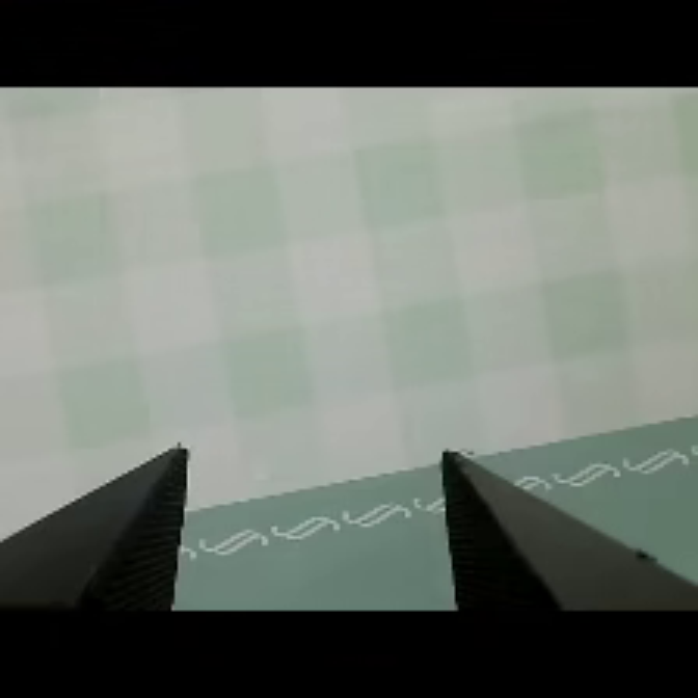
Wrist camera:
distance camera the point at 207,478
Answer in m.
Approximately 0.359 metres.
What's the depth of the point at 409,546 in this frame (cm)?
Approximately 36.4 centimetres.
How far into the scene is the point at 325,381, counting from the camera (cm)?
Approximately 36.1 centimetres.
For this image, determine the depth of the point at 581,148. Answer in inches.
Approximately 14.4 inches.
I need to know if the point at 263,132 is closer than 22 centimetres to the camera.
No.
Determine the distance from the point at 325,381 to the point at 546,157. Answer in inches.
Approximately 6.0 inches.
